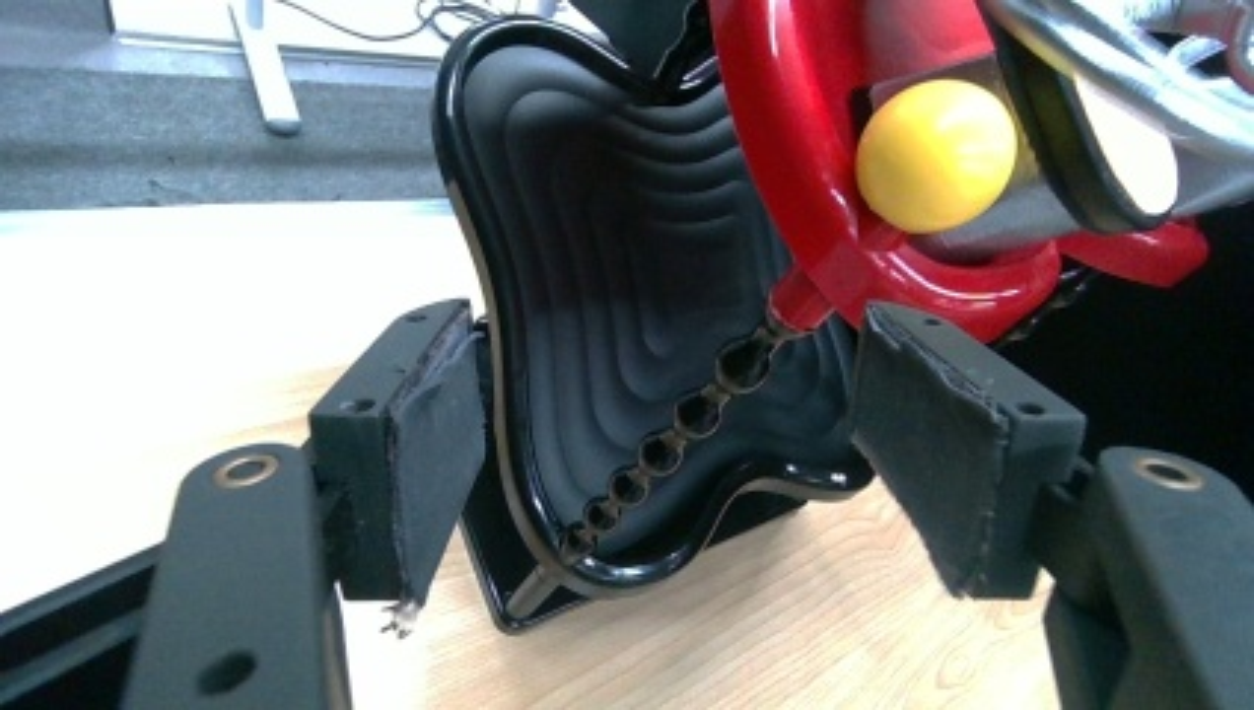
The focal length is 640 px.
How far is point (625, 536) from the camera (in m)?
0.323
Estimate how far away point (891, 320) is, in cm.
9.8
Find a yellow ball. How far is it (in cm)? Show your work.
Position in the image: (939, 143)
Edge pixels: (905, 94), (968, 221)
Span in pixels = √((968 − 905)² + (221 − 94)²) = 142 px
Real span ≈ 3.0 cm
Depth = focal length × real span / span in pixels = 640 × 3.0 / 142 = 13.5 cm
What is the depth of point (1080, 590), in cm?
6.7
